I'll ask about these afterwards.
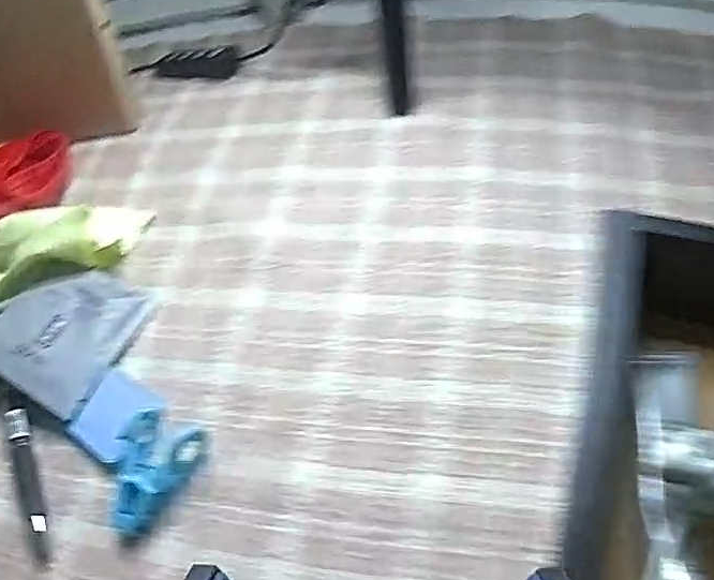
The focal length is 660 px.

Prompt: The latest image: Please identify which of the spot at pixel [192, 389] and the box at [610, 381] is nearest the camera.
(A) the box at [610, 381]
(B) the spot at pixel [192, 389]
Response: A

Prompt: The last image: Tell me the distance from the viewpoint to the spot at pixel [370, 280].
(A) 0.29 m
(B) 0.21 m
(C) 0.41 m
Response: A

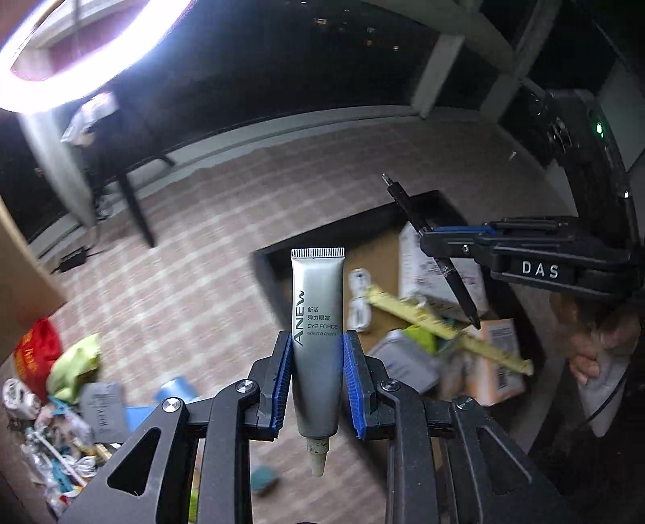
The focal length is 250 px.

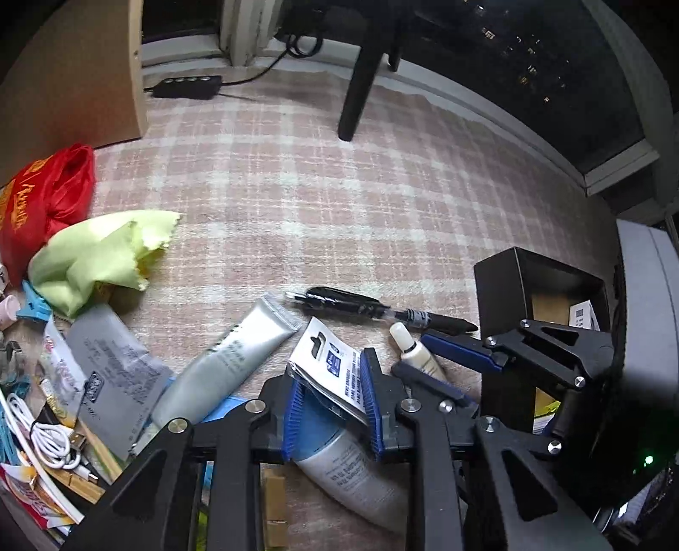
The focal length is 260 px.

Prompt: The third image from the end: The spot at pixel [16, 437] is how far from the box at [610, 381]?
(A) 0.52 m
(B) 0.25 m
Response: B

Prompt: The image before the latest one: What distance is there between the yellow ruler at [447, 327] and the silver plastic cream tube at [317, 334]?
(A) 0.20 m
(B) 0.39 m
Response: A

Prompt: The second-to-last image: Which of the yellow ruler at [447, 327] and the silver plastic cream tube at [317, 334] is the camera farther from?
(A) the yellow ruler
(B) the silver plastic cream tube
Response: A

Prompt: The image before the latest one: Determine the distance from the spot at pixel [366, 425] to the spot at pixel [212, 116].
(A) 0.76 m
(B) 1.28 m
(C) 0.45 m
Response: C

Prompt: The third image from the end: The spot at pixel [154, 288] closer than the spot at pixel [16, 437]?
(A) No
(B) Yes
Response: A

